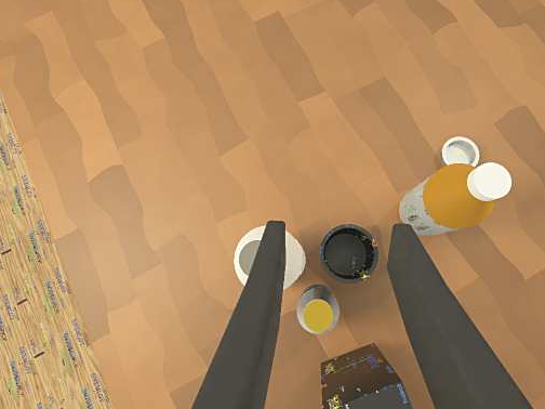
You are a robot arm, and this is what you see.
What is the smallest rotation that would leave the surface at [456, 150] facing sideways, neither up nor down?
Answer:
89°.
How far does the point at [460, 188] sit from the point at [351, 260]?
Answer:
19.7 cm.
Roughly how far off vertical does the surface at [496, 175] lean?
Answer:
90°.
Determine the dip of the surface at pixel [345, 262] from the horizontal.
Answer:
0°.
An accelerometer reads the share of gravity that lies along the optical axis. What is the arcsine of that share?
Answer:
79°.
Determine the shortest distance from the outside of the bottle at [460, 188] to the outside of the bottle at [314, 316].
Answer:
13.0 cm.
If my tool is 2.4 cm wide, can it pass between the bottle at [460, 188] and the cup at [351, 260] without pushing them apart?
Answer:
Yes.
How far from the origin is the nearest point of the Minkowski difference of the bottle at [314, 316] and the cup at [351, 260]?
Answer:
1.5 cm.
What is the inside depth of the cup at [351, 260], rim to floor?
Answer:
4.8 cm.
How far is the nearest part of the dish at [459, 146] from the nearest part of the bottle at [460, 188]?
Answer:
4.1 cm.
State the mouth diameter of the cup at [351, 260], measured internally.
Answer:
6.1 cm.
